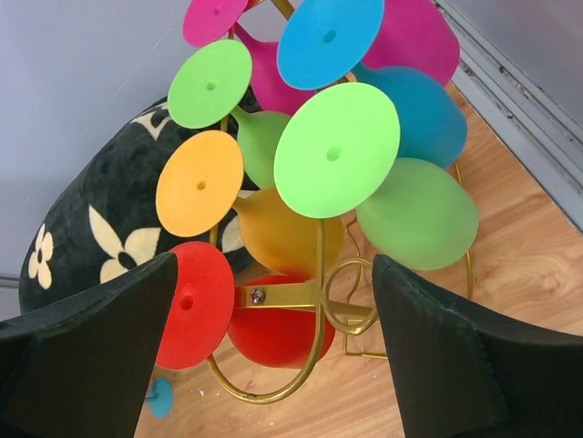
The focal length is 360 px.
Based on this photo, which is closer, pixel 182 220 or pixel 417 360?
pixel 417 360

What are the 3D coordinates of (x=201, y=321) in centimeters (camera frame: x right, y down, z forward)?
(-5.0, 6.0, 20.1)

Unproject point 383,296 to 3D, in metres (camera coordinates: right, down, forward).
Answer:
(0.036, 0.030, 0.134)

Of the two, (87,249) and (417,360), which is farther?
(87,249)

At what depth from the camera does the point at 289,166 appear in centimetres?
20.0

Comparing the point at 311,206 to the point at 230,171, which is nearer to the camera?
the point at 311,206

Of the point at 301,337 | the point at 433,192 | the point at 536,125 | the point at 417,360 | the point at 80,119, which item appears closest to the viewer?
the point at 417,360

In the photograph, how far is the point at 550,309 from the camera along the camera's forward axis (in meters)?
0.381

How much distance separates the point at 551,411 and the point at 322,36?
0.213 metres

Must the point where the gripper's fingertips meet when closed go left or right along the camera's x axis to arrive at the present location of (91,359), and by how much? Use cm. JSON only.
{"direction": "left", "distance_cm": 4.2}

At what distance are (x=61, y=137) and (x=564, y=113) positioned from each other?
83.2cm

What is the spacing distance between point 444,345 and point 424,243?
0.597 feet

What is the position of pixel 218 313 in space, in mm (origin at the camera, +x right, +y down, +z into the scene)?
(-40, 54, 198)

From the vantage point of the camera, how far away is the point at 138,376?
111 mm

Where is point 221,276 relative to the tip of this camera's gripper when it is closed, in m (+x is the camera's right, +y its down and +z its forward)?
(-0.032, 0.015, 0.056)

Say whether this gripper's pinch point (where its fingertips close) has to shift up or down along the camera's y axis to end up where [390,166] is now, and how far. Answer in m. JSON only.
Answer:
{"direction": "up", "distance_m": 0.043}

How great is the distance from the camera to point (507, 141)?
1.509 feet

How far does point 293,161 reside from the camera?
200 mm

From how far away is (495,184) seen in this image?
1.465ft

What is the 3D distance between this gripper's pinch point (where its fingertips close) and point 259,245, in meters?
0.151

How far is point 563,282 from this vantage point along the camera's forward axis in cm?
38.1

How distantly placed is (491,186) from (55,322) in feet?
1.599

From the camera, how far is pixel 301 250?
30.1cm

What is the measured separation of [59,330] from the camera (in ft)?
0.240

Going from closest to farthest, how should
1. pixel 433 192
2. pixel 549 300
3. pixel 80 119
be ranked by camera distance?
pixel 433 192 < pixel 549 300 < pixel 80 119

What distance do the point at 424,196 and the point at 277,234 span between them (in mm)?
118
